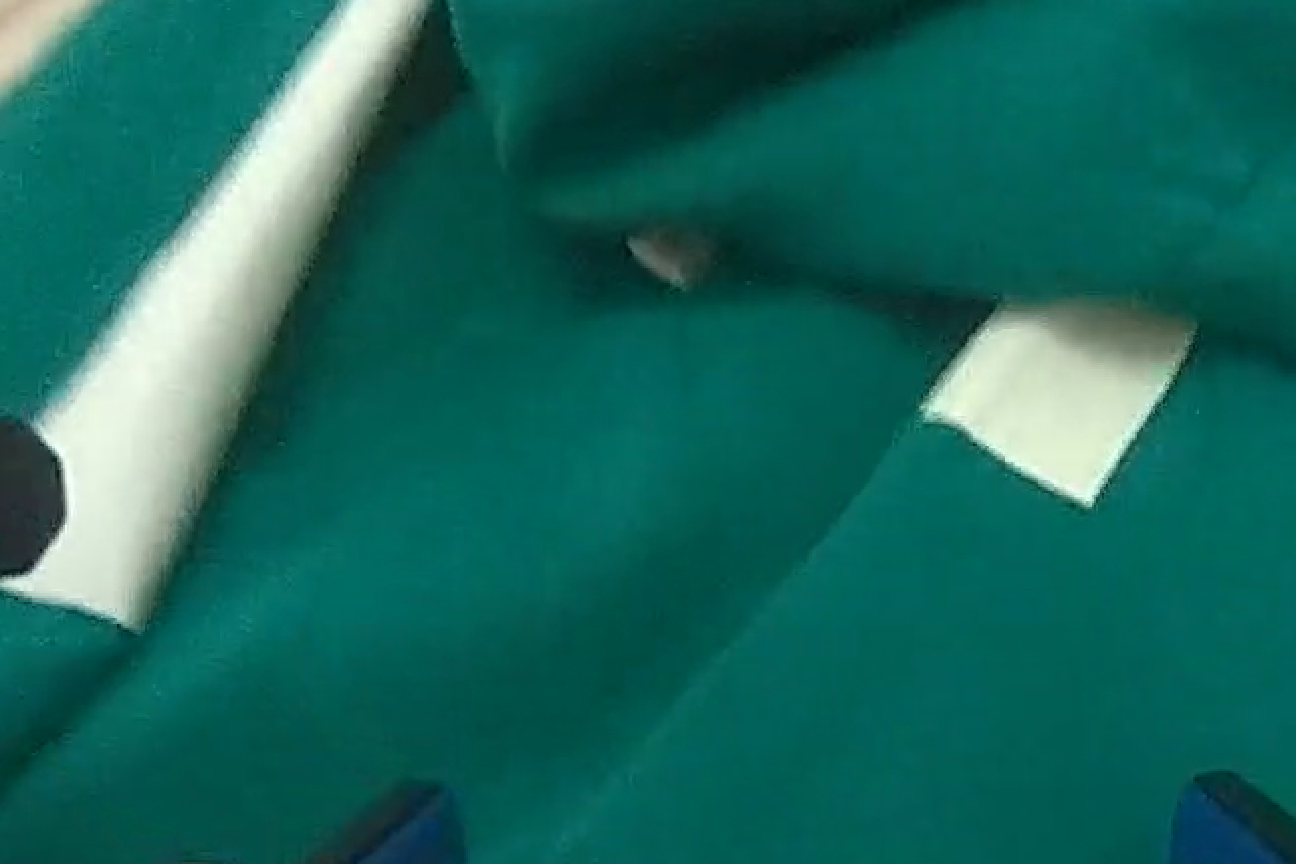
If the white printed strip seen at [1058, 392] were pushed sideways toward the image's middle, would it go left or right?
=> left
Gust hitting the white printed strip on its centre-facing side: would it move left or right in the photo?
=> right
